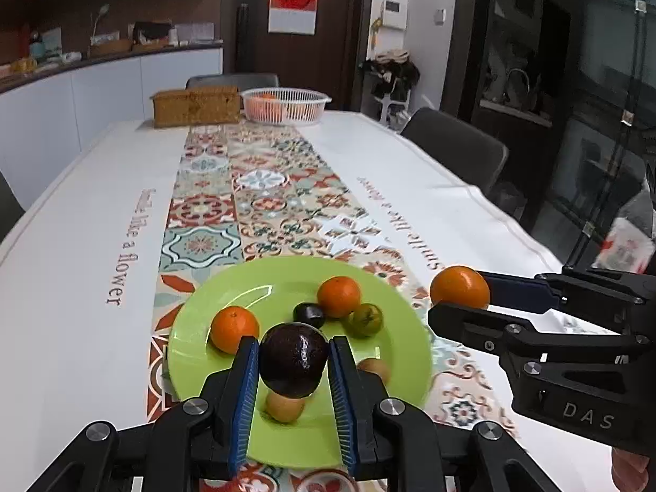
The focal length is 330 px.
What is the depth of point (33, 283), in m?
0.312
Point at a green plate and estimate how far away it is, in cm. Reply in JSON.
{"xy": [265, 285], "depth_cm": 31.9}
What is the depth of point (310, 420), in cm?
21.8
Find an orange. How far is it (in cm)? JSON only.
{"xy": [232, 322], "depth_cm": 24.9}
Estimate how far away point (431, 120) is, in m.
0.771
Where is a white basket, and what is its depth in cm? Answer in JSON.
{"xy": [265, 104], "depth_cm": 83.3}
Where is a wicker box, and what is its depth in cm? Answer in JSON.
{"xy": [203, 104], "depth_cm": 81.9}
